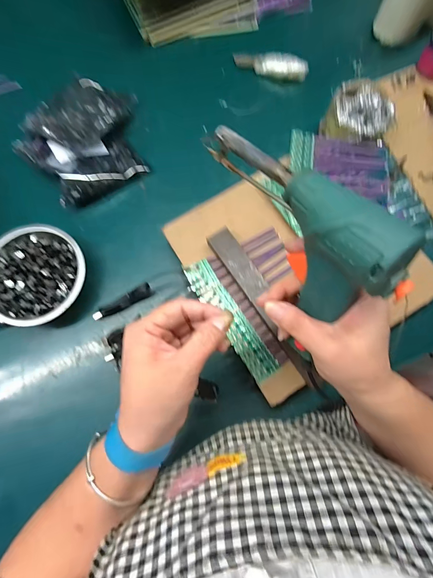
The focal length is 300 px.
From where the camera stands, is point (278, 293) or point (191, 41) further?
point (191, 41)

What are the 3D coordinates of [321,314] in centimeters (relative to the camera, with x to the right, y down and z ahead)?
(7.9, 1.9, 22.5)

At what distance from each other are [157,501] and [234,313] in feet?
0.65

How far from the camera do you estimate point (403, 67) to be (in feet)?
1.57

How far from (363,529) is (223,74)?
23.34 inches

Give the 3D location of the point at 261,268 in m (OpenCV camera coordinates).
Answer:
(0.054, -0.025, 0.359)

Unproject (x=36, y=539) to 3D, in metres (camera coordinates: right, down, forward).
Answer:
(-0.155, 0.215, 0.255)

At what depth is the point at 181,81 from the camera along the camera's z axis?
0.49 meters

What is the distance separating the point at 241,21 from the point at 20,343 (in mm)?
630

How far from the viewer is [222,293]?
1.194 feet

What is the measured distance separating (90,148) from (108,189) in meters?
0.06

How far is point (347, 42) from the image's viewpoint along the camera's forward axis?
0.51 metres

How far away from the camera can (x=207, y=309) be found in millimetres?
240

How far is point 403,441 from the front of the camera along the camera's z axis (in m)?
0.27

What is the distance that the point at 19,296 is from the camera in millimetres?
377

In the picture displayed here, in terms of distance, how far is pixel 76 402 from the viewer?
0.38 meters

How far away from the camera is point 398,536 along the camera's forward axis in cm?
18.4

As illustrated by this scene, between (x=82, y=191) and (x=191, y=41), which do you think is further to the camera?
(x=191, y=41)

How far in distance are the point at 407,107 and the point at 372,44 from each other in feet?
0.45

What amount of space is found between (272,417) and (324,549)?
6.97 inches

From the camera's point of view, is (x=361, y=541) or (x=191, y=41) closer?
(x=361, y=541)

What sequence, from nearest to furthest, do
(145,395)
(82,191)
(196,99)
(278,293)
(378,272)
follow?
(378,272) < (145,395) < (278,293) < (82,191) < (196,99)

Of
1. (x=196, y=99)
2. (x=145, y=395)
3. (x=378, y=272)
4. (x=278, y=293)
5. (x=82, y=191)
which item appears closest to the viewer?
(x=378, y=272)
